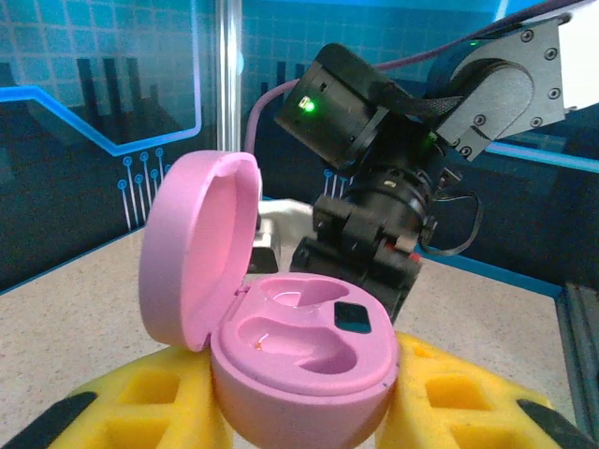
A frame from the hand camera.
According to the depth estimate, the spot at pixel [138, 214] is 71.0 cm from the camera.
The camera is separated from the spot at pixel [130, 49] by 59.8 cm.
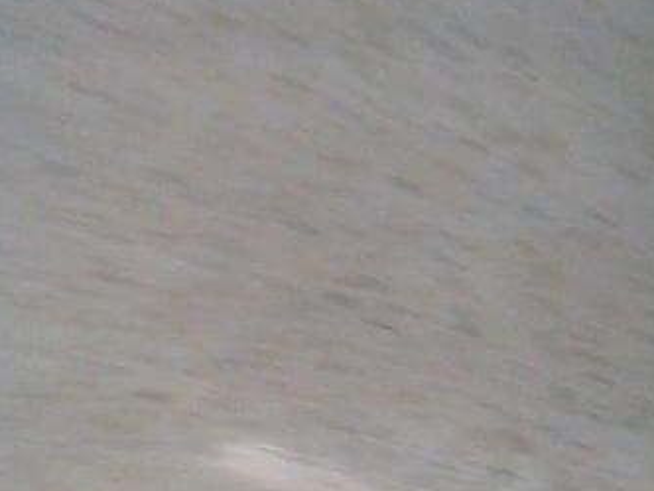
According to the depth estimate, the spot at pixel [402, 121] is 18.4 cm from the camera.
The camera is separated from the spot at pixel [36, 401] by 24.4 cm.
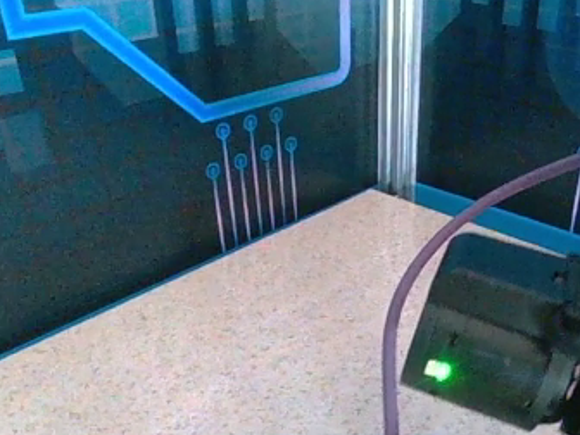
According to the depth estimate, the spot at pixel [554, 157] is 74.4 cm from the camera.
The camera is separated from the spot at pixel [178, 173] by 69.9 cm.
